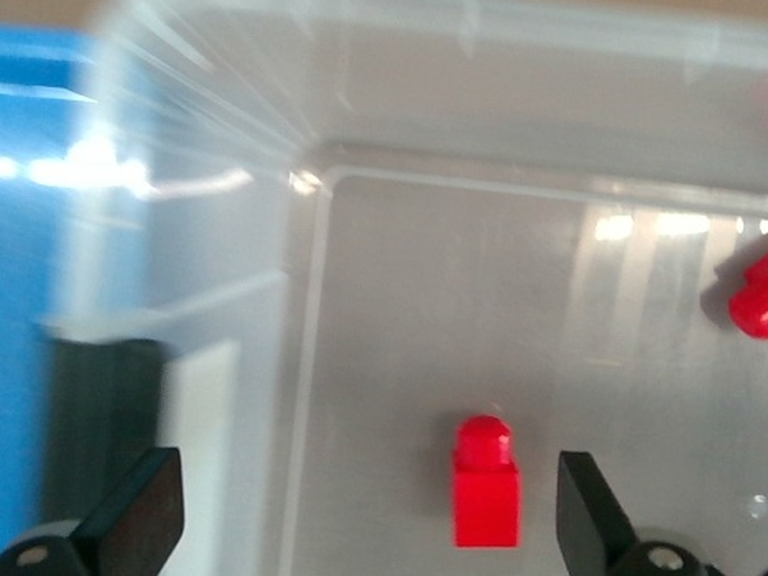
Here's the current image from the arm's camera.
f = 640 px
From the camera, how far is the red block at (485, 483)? 11.9 in
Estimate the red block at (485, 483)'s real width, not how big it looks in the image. 1.3 in
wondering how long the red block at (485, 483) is 2.4 in
